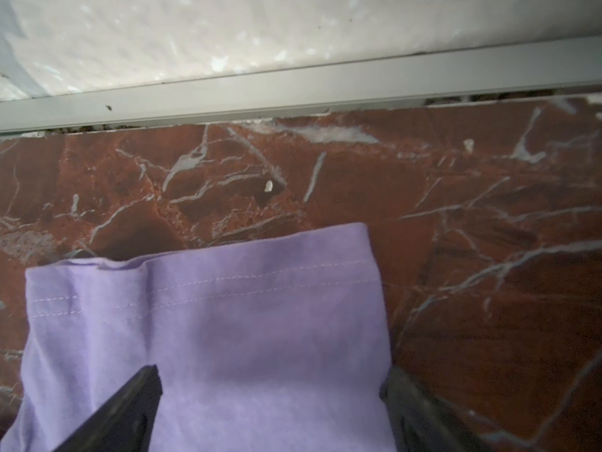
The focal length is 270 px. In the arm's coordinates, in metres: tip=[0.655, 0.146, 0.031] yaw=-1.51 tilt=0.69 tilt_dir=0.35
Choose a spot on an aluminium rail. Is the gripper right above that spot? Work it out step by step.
Aluminium rail: pixel (309, 87)
Where the gripper would land: (274, 366)
Offset right in the image ≈ 0.018 m
Offset up in the image ≈ 0.125 m
Image right, in the arm's axes = (cos(yaw), sin(yaw)) = (cos(-1.51), sin(-1.51)) = (0.061, -0.998)
Image up, in the arm's axes = (-sin(yaw), cos(yaw)) = (0.998, 0.061)
Move = offset right × image right + offset up × image up = 0.018 × (0.061, -0.998) + 0.125 × (0.998, 0.061) = (0.126, -0.010) m
Goal = tip + move = (0.655, 0.146) + (0.126, -0.010) = (0.781, 0.136) m
Distance to move = √(0.126² + (-0.010)²) = 0.126 m
Lined up (within 0.02 m)? 0.126 ≥ 0.02, so no
